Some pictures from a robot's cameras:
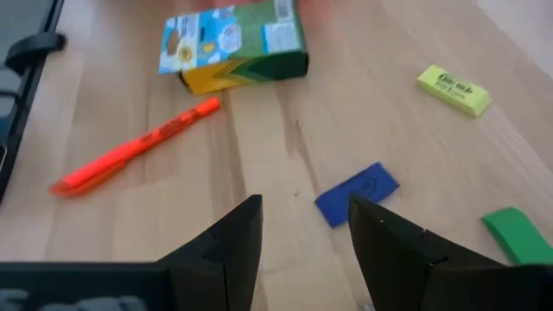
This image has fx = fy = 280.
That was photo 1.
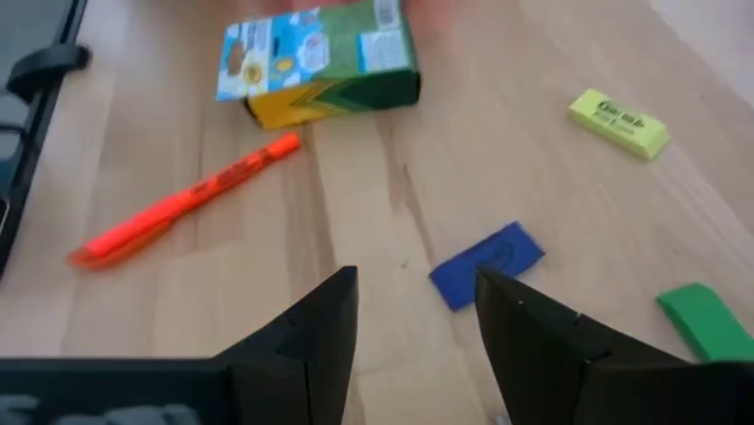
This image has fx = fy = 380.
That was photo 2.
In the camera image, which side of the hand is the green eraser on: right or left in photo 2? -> right
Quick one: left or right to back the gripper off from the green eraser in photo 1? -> left
